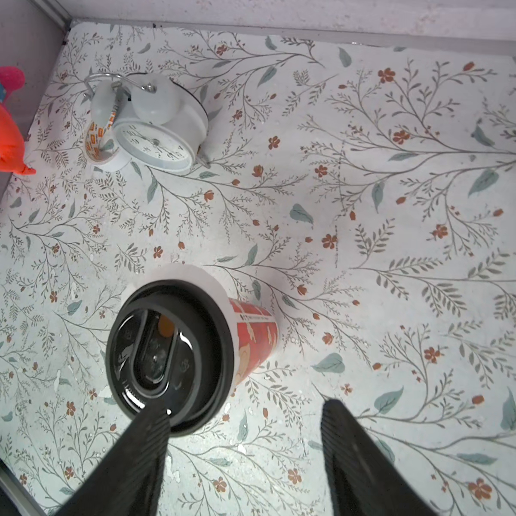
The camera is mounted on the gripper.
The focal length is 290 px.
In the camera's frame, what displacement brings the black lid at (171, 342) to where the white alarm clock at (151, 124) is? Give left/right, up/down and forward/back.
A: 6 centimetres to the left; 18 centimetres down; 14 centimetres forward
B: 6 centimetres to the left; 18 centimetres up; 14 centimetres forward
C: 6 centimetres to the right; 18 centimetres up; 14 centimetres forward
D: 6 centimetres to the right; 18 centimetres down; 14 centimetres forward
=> B: 6 centimetres to the left; 18 centimetres up; 14 centimetres forward
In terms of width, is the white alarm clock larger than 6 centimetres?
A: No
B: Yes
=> B: Yes
